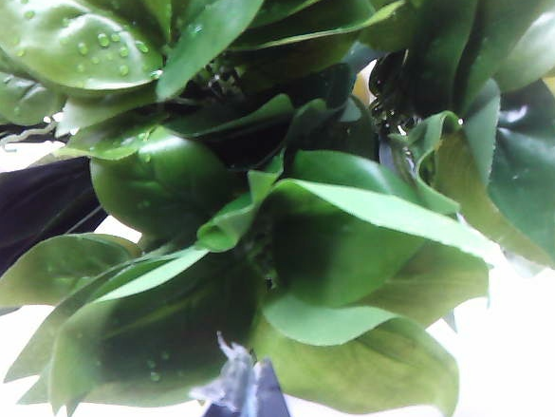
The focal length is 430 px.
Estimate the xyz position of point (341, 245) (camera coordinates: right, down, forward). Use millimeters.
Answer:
(17, 10, 114)

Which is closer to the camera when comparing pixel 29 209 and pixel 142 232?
pixel 142 232

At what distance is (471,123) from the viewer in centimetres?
14.0

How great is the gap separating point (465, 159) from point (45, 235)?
0.568 feet

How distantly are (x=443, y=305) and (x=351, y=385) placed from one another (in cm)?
3.6

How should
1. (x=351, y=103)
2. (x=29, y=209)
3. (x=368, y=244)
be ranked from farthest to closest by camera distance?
(x=29, y=209)
(x=351, y=103)
(x=368, y=244)

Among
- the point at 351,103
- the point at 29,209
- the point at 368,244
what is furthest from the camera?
the point at 29,209

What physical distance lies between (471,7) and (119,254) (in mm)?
135

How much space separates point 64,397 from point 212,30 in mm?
107

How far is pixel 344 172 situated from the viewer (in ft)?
0.366

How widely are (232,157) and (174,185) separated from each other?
2.1 centimetres

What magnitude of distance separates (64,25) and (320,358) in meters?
0.126

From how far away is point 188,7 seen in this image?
13.6 centimetres

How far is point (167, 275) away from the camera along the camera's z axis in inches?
4.76

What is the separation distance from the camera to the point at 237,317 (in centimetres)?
14.1

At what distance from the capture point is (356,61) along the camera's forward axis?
0.510 feet

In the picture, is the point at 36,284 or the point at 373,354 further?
the point at 36,284

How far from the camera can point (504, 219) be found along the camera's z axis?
0.453ft

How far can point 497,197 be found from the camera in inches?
5.46

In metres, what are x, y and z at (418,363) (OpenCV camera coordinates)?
(0.041, 0.044, 0.123)

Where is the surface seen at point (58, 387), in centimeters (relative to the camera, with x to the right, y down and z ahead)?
(-5.9, 4.8, 11.9)

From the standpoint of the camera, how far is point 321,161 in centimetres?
11.5
